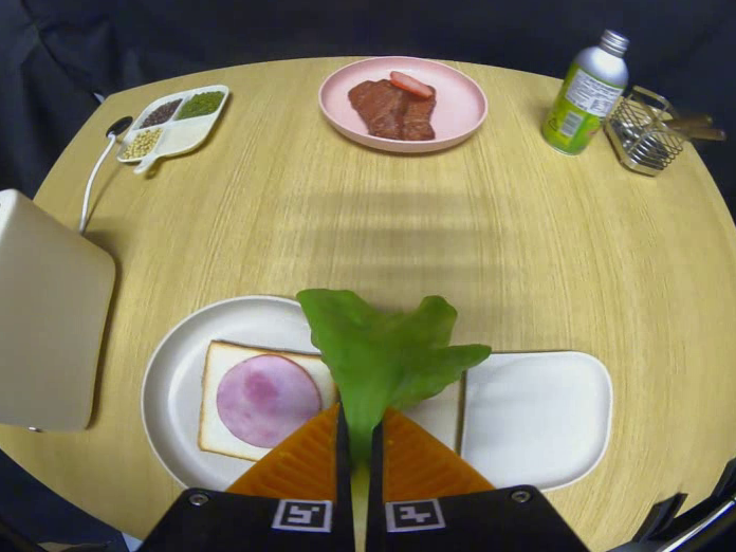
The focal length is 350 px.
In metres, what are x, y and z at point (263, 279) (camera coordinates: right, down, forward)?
(-0.096, 0.004, 0.310)

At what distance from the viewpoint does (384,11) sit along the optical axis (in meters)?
0.427

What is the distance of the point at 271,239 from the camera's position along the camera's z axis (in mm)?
328

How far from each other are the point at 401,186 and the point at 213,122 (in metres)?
0.276

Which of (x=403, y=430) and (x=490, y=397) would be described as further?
(x=490, y=397)

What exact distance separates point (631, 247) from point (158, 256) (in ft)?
1.714

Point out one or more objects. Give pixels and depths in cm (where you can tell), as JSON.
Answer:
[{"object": "single toaster", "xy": [30, 320]}, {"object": "white tray", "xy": [543, 416], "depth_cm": 24.4}, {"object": "pink plate", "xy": [458, 113], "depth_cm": 39.3}, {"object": "lettuce leaf", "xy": [382, 355]}, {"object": "round plate", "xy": [172, 383], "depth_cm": 25.3}, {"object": "bread slice", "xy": [226, 362], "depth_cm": 25.4}]

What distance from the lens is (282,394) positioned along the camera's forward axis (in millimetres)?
243

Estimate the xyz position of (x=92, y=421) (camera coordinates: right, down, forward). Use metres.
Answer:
(-0.287, 0.177, 0.245)

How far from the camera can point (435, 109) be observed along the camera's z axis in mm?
403

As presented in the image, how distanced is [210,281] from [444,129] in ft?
1.085

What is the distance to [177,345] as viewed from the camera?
0.259 m

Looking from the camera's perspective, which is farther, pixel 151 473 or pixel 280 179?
pixel 280 179

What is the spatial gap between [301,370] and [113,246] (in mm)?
289

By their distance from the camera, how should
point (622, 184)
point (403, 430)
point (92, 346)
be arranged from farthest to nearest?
point (622, 184)
point (92, 346)
point (403, 430)

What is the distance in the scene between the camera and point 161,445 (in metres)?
0.219

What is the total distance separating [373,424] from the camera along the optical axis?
12.6cm

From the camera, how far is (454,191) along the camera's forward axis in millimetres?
346
